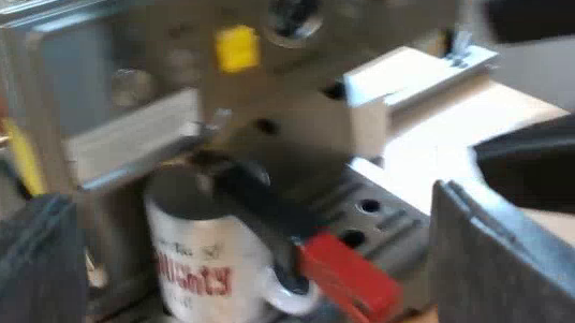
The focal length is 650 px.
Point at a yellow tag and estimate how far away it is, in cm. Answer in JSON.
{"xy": [237, 46], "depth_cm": 33.2}
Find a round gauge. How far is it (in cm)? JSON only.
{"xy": [294, 4], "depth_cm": 35.0}
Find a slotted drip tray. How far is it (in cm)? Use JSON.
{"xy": [377, 208], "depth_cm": 55.8}
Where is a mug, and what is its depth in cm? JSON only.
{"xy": [200, 267], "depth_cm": 42.5}
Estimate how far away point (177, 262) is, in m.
0.430
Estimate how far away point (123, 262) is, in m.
0.483
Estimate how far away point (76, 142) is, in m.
0.293
